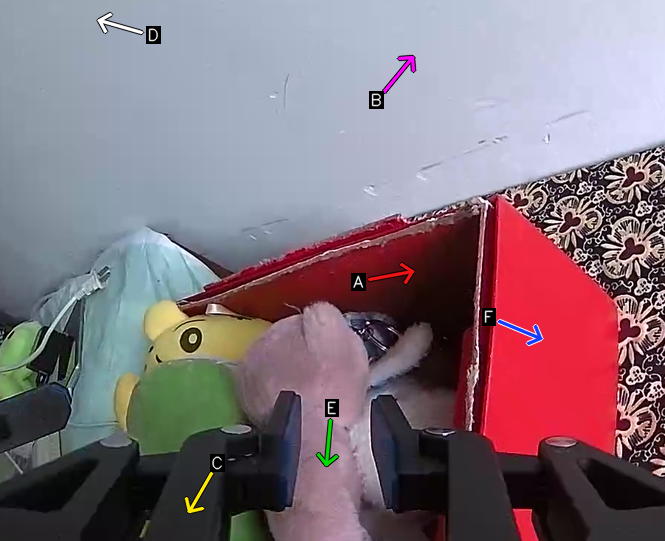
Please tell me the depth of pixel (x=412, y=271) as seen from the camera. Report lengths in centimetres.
Around 29.7 cm.
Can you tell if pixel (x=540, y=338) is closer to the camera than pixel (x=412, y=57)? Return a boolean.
True
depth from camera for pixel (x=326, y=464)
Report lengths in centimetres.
Around 23.0 cm.
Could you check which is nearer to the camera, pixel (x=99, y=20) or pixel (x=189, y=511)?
Pixel (x=189, y=511).
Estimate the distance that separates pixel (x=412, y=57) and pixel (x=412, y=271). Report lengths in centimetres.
Around 13.9 cm.
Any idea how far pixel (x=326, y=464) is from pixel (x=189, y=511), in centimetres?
Around 17.0 cm.
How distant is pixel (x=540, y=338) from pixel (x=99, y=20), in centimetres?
Around 34.7 cm.
